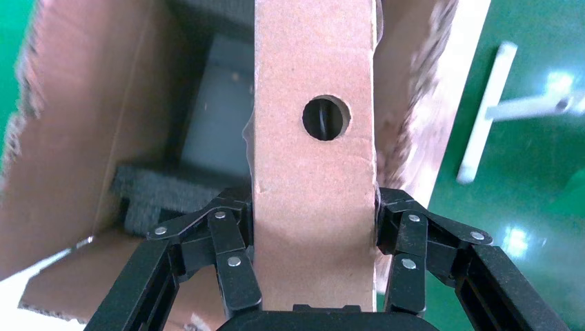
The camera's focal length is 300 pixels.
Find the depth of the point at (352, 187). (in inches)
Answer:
5.1 inches
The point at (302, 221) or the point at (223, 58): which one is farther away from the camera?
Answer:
the point at (223, 58)
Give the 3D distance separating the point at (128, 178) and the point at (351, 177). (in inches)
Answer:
13.8 inches
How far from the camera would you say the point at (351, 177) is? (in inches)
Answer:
5.1 inches
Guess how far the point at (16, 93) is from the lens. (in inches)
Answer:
17.3 inches
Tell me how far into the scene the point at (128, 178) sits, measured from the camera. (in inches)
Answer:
15.2 inches
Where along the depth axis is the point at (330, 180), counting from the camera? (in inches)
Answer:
5.0 inches
